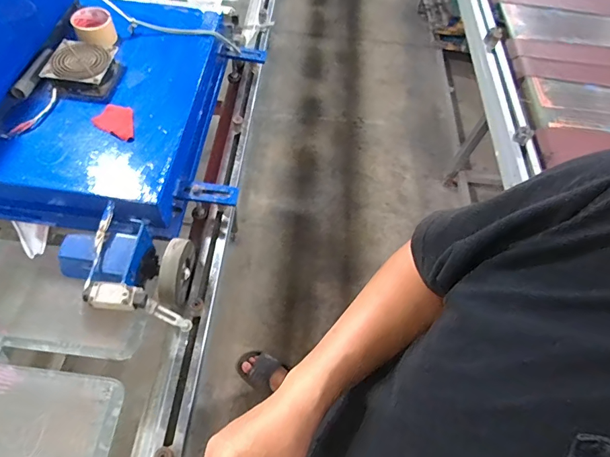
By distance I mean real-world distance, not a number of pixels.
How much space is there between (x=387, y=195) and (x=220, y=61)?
1.170 m

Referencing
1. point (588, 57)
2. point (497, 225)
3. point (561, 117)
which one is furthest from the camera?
point (588, 57)

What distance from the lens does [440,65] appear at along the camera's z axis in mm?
2556

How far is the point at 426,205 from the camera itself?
1949 mm

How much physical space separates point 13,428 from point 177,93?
2.230ft

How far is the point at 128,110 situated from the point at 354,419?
68.6cm

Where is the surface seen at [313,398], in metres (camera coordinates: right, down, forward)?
(0.007, 0.152, 0.344)

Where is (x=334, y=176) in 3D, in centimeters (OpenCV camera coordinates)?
(14.8, -27.5, 203.9)

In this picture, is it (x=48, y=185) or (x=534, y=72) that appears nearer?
(x=48, y=185)

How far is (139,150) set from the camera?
27.36 inches

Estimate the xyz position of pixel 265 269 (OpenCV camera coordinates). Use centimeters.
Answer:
(-17.8, 18.0, 165.2)

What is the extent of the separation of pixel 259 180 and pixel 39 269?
1.338m

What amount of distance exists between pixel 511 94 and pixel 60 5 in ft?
4.066

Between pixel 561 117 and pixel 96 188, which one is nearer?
pixel 96 188

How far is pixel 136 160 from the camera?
68.3cm

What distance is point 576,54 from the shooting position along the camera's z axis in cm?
131.0

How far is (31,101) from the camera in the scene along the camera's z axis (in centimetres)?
71.9

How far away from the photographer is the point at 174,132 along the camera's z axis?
0.729m

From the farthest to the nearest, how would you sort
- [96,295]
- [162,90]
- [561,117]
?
1. [561,117]
2. [162,90]
3. [96,295]

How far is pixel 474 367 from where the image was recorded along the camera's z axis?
0.238 metres

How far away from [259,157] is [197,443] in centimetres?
139.3

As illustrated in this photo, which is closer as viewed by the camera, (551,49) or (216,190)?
(216,190)

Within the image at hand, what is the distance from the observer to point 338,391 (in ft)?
1.166
